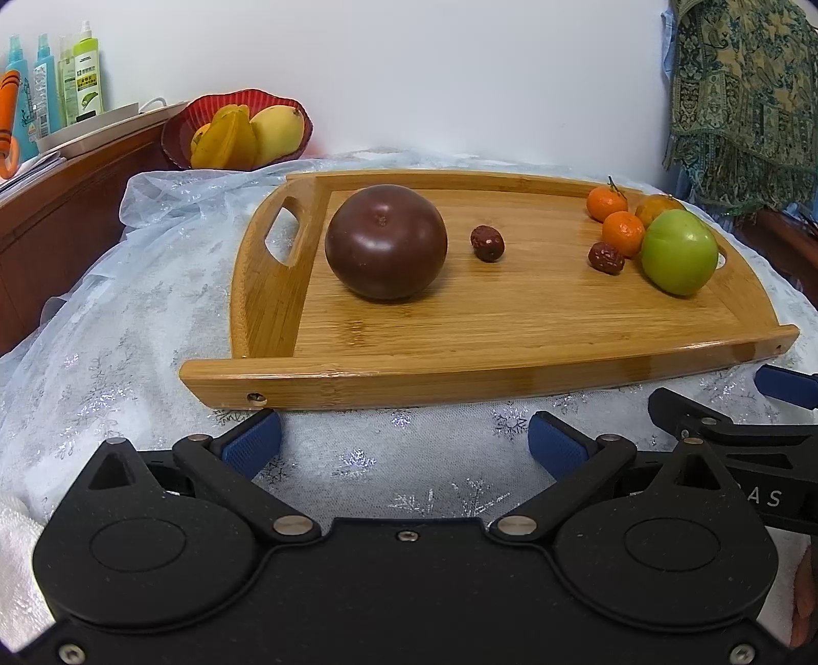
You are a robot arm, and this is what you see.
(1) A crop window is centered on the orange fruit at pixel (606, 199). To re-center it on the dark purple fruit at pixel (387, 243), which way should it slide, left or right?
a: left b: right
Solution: a
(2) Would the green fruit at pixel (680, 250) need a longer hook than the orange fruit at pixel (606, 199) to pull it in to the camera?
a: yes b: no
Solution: b
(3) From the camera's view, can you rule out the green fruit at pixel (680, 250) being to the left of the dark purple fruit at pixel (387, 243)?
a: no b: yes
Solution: b
